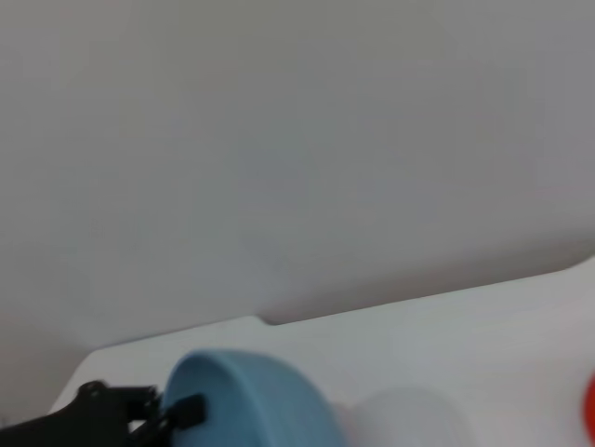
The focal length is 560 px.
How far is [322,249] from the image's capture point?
21.28 inches

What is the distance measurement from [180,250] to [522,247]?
0.337 m

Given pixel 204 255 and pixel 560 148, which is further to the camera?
pixel 204 255

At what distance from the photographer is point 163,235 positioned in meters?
0.584

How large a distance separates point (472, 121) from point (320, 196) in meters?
0.145

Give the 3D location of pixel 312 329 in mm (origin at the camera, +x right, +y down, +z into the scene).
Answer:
(9, 102, 550)

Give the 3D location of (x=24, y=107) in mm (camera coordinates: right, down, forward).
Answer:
(-243, -102, 495)

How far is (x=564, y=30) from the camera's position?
0.341m

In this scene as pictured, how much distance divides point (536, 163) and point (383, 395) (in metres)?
0.208

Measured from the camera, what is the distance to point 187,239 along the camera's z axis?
581mm

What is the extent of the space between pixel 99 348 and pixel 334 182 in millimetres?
517

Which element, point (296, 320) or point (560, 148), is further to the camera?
point (296, 320)

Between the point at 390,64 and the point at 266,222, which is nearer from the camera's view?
the point at 390,64

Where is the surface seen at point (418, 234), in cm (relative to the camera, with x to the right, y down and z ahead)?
(10.1, 0.8, 49.6)

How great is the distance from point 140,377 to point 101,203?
25.5cm

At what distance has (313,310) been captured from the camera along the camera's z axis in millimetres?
615

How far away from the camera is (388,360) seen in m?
0.455

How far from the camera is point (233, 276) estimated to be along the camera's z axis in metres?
0.607

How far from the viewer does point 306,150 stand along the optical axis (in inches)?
17.97

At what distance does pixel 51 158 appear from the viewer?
1.763 ft

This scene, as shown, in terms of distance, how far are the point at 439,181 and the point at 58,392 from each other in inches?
32.00
